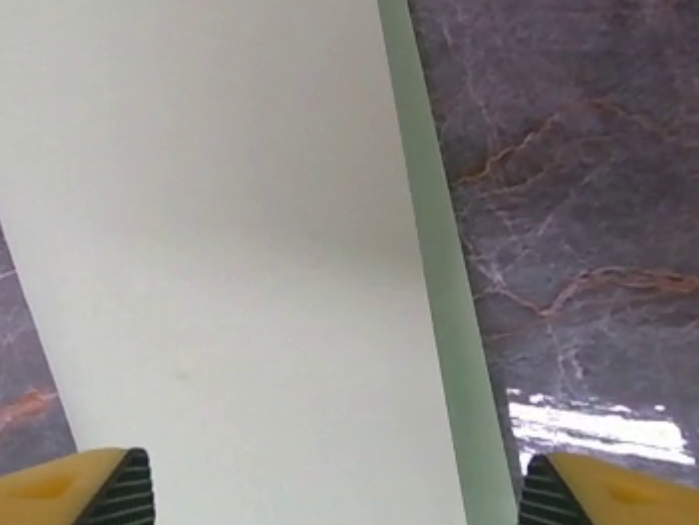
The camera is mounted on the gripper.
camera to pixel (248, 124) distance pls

Somewhere near 13.6 cm.

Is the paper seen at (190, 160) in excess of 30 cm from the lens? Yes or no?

no

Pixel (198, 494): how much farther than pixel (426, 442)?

It's 2.6 cm farther away.

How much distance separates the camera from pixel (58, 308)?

I'd estimate 16.7 cm.

